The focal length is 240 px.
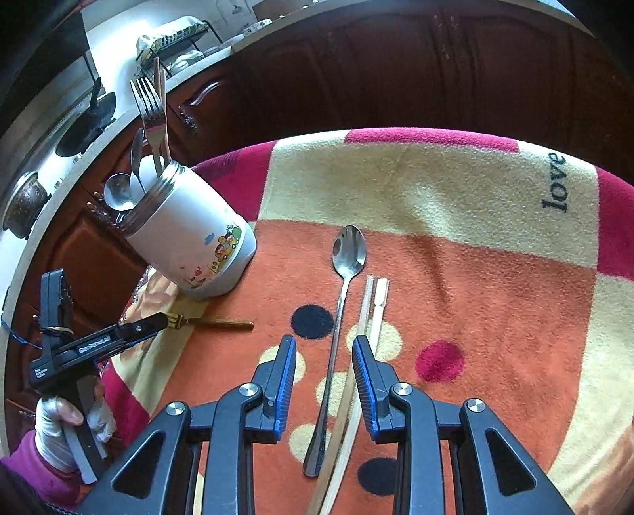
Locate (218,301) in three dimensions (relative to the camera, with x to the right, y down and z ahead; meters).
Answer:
(-0.105, 0.021, 0.238)

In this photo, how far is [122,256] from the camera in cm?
59.9

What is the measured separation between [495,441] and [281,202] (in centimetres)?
26.2

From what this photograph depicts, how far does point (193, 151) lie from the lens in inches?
27.87

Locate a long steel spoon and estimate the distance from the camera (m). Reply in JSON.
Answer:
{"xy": [341, 301], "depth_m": 0.186}

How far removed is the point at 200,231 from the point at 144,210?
0.180 ft

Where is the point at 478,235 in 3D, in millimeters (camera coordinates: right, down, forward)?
(118, -34, 151)

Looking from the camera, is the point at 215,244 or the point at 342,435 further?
the point at 215,244

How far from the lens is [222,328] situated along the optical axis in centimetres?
21.8

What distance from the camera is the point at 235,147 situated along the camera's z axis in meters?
0.859

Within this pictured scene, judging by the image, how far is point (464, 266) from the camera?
0.153 metres

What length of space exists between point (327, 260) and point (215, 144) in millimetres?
864

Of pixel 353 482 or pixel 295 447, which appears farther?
pixel 295 447

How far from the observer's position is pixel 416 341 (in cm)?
14.9

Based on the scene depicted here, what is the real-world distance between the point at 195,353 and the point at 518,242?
0.984ft

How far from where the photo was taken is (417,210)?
17.6 cm

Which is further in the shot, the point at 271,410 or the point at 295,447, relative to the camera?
the point at 295,447

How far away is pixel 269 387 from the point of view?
0.082 meters
